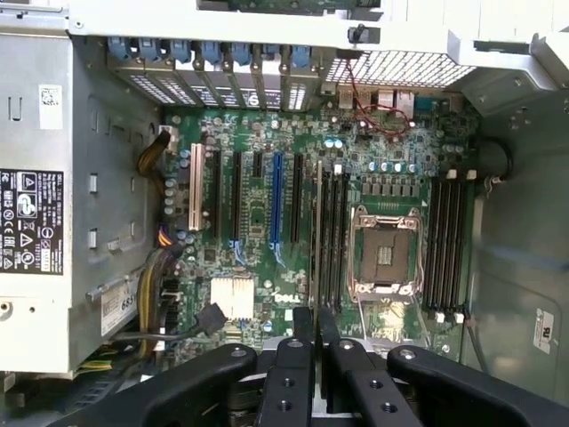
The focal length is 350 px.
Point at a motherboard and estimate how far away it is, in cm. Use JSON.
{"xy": [293, 222], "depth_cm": 36.1}
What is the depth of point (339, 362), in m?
0.099
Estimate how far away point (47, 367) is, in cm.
22.5
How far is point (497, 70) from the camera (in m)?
0.238
